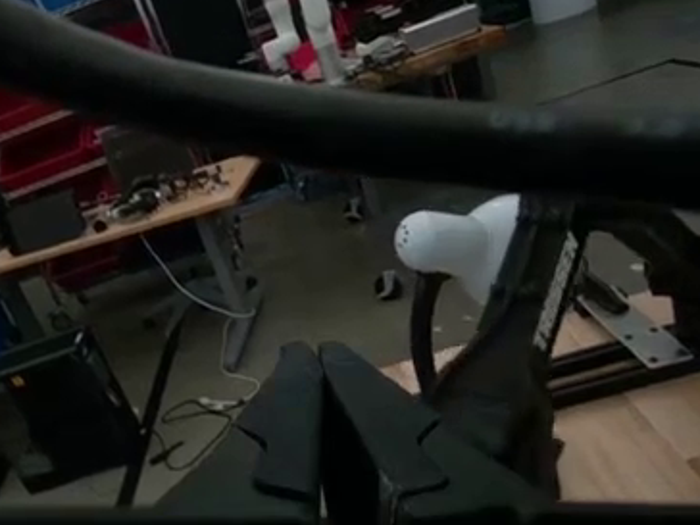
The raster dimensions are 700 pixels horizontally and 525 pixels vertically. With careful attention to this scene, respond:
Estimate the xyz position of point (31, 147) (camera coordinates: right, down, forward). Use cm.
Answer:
(-191.8, -70.2, 351.5)

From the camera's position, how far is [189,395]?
8.906 feet

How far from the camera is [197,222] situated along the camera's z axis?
9.260 ft

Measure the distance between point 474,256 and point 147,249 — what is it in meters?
2.778

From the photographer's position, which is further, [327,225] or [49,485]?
[327,225]

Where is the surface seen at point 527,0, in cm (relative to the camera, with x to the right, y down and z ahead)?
(154.4, -231.7, 583.0)

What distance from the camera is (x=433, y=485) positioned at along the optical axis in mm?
62

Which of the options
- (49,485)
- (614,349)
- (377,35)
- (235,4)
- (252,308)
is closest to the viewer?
(614,349)

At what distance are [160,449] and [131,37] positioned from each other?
7.678 feet

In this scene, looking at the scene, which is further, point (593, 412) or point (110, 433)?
point (110, 433)

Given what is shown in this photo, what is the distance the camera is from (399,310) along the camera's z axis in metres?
2.886

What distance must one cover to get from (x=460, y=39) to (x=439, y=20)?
0.113m

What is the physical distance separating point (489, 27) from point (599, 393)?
2.098m

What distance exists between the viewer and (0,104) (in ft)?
11.301

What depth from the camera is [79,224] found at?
259.6 cm

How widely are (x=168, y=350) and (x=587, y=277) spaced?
8.492 ft

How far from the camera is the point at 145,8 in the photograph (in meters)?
3.370

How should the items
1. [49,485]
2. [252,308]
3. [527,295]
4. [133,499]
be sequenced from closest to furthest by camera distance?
[527,295]
[133,499]
[49,485]
[252,308]

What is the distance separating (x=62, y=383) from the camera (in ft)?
7.245

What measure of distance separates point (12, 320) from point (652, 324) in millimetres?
3065

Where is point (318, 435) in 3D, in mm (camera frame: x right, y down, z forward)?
(-4, 21, 75)

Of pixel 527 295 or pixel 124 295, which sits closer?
pixel 527 295

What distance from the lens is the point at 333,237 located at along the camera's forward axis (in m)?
3.905
